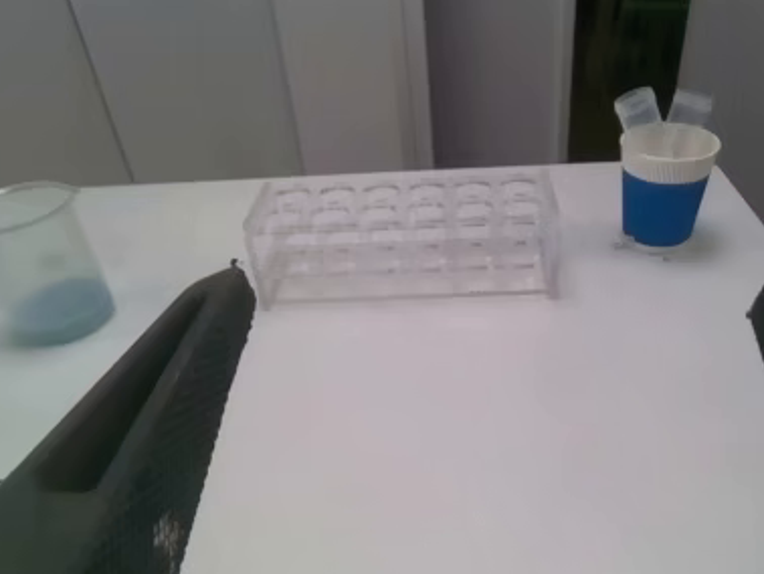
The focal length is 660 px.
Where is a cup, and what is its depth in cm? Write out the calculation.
Position in the image: (19, 227)
Edge pixels: (5, 188), (80, 336)
Apparent size = sqrt((80 - 5)**2 + (336 - 188)**2) = 166 px
Actual size ~ 12.3 cm
Depth = focal length * actual size / apparent size = 660 * 12.3 / 166 = 48.9 cm
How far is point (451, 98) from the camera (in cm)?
134.8
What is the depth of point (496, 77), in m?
1.261
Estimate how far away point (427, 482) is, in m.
0.385
